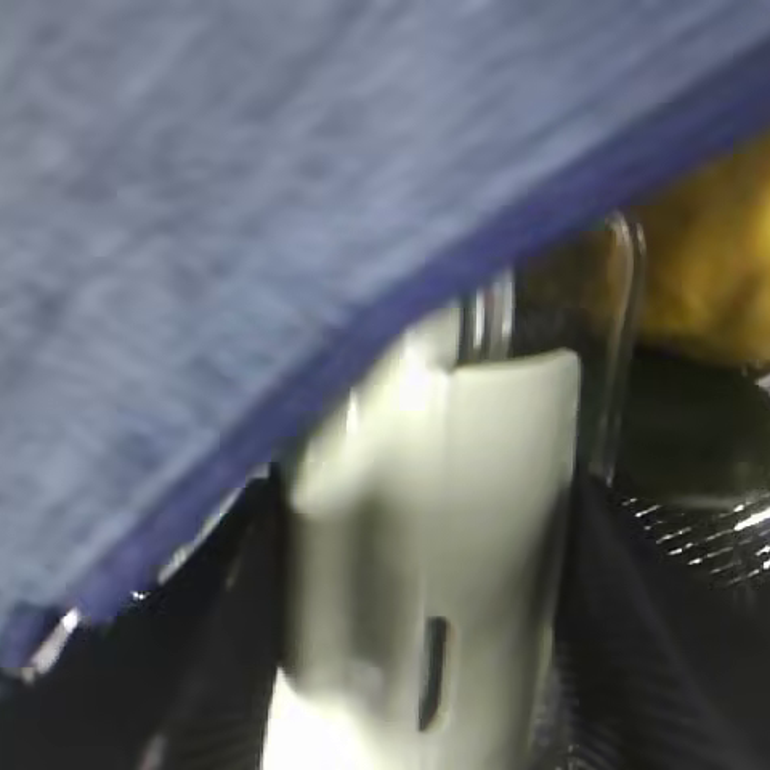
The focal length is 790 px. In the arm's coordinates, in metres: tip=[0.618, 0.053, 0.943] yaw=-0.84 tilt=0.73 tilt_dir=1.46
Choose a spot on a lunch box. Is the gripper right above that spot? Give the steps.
Lunch box: pixel (425, 546)
Spot straight below the gripper: (421, 521)
Offset right in the picture: about 0.013 m
Offset up in the picture: about 0.000 m
Picture right, in the arm's axes = (cos(yaw), sin(yaw)) = (cos(-0.84), sin(-0.84)) = (0.667, -0.745)
Picture up, in the arm's axes = (-sin(yaw), cos(yaw)) = (0.745, 0.667)
Move = offset right * picture right + offset up * picture up = 0.013 * (0.667, -0.745) + 0.000 * (0.745, 0.667) = (0.009, -0.010) m
Goal = tip + move = (0.618, 0.053) + (0.009, -0.010) = (0.627, 0.043) m
Distance to move = sqrt(0.009^2 + (-0.010)^2) = 0.013 m
Lined up (within 0.02 m)? 0.013 < 0.02, so yes
